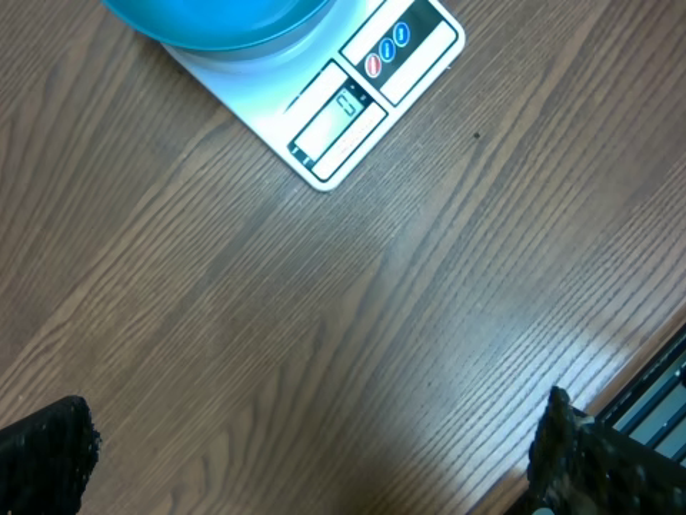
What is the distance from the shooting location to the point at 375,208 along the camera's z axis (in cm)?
35.1

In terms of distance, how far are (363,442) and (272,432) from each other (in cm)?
7.2

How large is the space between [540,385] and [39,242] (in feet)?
1.326

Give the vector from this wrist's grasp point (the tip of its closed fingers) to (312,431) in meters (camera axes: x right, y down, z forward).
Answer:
(-0.019, 0.102, 0.266)

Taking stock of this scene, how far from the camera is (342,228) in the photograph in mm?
352

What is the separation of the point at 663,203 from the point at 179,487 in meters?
0.431

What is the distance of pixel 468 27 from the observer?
344 mm

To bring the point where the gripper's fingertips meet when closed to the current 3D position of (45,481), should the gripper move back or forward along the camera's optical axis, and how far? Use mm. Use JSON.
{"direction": "back", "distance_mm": 18}

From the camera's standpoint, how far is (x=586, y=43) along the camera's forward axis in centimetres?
34.5

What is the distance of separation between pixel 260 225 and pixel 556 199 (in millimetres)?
222

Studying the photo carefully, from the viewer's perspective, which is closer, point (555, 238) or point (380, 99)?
point (380, 99)

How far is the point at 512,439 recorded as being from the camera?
0.363 meters

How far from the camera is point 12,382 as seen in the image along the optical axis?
35.6 centimetres

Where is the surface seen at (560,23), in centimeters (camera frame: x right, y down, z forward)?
(15.9, -17.1, 34.4)

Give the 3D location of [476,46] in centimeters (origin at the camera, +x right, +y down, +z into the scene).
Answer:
(9.8, -15.5, 34.5)

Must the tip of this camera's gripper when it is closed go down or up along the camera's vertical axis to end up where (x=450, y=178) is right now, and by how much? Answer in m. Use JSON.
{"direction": "up", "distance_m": 0.093}

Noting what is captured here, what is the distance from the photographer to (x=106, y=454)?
0.360 meters

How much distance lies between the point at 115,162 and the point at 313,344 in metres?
0.206

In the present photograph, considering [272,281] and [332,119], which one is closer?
[332,119]

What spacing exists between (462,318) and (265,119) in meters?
0.207

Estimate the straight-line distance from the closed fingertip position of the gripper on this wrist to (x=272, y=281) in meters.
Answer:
0.264

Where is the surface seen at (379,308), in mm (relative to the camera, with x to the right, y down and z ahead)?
(27, 39, 356)

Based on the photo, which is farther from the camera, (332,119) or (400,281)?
(400,281)

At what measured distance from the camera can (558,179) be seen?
0.351 m

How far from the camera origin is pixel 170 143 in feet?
1.137
